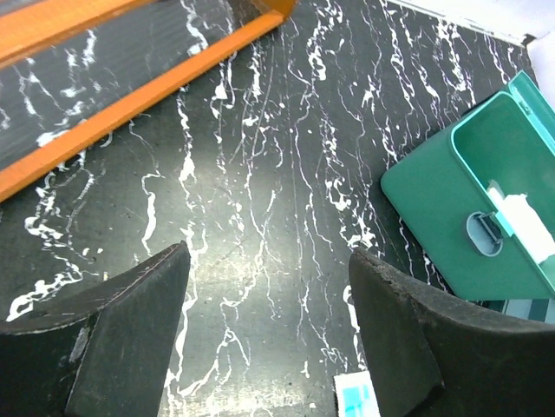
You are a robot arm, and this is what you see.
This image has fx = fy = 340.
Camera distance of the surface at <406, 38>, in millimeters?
Roughly 576 mm.
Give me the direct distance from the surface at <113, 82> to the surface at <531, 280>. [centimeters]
48.8 cm or so.
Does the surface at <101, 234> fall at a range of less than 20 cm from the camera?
No.
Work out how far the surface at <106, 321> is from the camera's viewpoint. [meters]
Somewhere near 0.076 m.
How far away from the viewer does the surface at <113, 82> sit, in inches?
It's roughly 14.1 in from the lens.
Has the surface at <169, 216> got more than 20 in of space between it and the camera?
No.
